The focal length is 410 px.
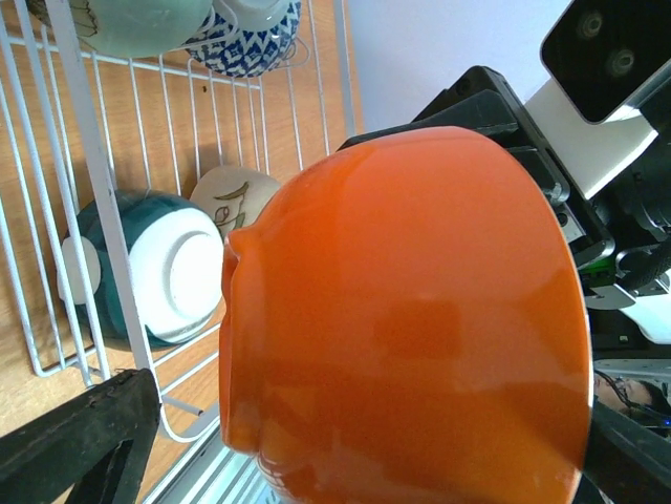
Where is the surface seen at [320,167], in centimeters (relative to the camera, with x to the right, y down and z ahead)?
(-0.3, -1.9, 9.5)

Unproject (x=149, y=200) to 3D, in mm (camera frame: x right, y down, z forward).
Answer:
(-118, -31, 263)

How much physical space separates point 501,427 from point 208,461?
0.375 m

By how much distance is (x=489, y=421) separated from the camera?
0.222ft

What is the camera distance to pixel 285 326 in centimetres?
7.7

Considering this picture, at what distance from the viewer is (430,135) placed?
0.301 feet

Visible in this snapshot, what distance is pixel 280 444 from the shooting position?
0.079m

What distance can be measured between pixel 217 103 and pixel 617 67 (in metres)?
0.345

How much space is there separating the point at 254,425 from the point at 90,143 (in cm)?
13.9

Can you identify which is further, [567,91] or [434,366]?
[567,91]

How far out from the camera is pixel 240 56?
32.8cm

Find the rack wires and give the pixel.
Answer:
[94, 158]

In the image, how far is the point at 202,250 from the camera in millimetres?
277

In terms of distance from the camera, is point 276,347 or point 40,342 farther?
point 40,342

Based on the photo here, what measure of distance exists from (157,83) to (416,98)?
0.576m

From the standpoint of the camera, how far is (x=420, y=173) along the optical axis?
0.271 ft

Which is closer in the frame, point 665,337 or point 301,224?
point 301,224

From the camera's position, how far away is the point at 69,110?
0.871 ft
